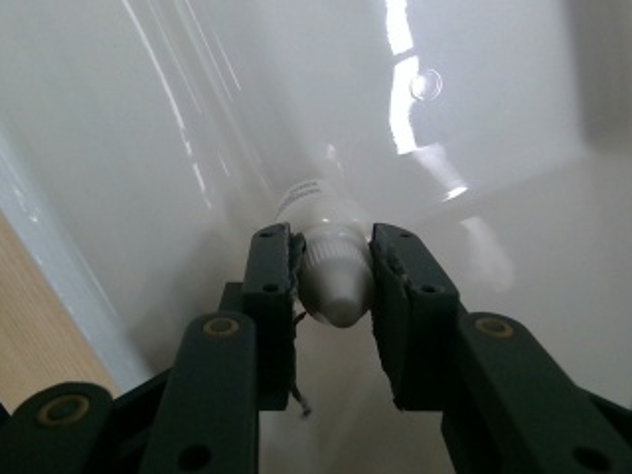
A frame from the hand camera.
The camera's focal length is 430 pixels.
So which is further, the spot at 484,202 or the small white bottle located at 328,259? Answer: the spot at 484,202
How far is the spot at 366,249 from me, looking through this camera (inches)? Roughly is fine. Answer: 4 inches
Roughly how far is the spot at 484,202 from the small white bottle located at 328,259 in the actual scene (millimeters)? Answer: 115 millimeters
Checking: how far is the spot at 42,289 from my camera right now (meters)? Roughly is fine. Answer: 0.20 meters
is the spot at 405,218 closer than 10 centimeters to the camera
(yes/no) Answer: no
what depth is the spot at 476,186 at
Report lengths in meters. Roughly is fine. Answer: 0.18 meters
